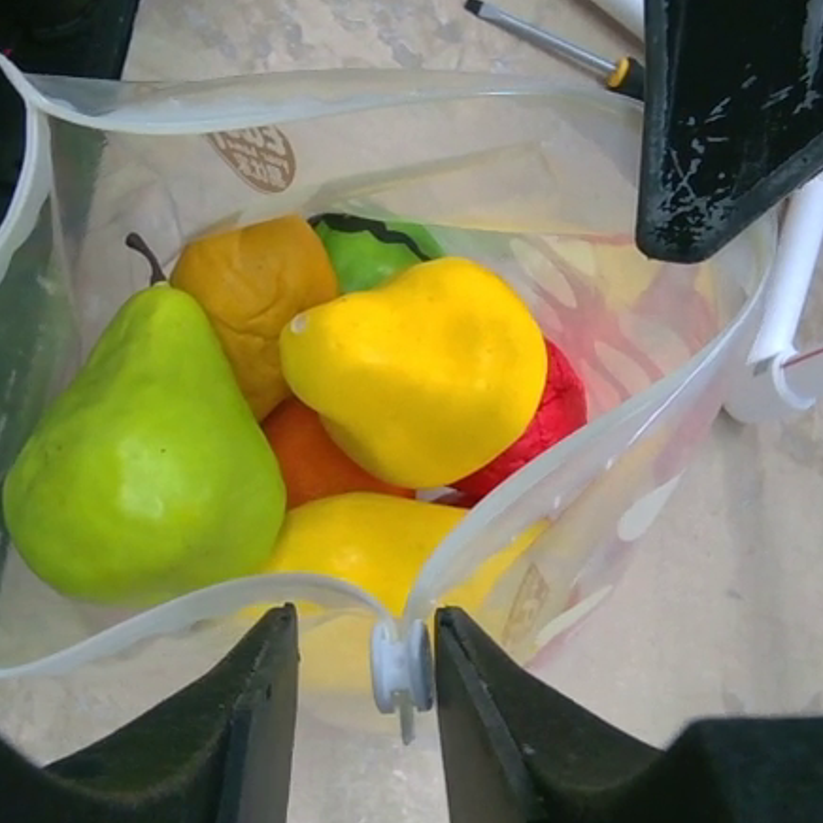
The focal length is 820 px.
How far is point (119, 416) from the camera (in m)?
0.202
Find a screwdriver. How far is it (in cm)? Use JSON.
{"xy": [571, 53], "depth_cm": 49.4}
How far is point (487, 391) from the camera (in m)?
0.234
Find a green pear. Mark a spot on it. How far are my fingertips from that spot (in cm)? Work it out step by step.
Where the fingertips would meet: at (367, 598), depth ≈ 14.8 cm
Green pear: at (142, 493), depth ≈ 19.8 cm
Forward = object depth - fingertip depth = 19.8 - 14.8 = 5.0 cm
Right of the fingertips ≈ -5.5 cm
Down from the fingertips ≈ -1.6 cm
Distance = √(forward² + right² + down²) = √(5.0² + (-5.5)² + (-1.6)²) = 7.6 cm
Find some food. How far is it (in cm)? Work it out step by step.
Position in the image: (414, 357)
Edge pixels: (324, 424), (534, 319)
Size in pixels = √((534 - 324)² + (424 - 319)²) = 235 px
True size ≈ 6.8 cm
Depth = focal length × true size / size in pixels = 820 × 6.8 / 235 = 23.7 cm
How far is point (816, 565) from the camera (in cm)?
48.1
